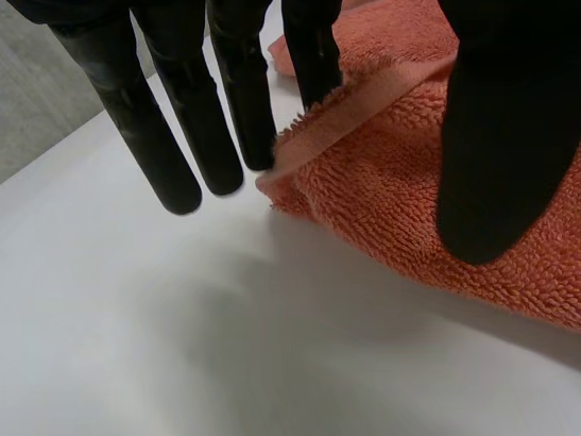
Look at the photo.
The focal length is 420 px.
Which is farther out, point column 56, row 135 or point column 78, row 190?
point column 56, row 135
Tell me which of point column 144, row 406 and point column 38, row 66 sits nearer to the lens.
point column 144, row 406
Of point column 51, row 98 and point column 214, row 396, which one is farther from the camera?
point column 51, row 98
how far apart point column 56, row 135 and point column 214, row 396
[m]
0.532
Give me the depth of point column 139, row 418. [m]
0.190
